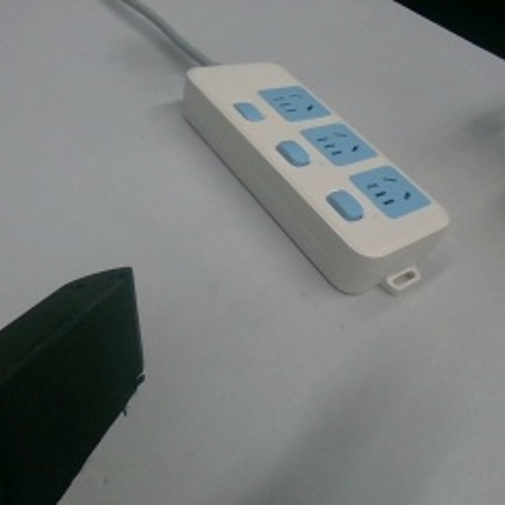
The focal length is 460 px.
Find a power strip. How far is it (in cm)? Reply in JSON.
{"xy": [354, 213], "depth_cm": 21.3}
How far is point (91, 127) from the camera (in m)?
0.25
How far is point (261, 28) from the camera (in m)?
0.41
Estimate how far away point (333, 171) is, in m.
0.23
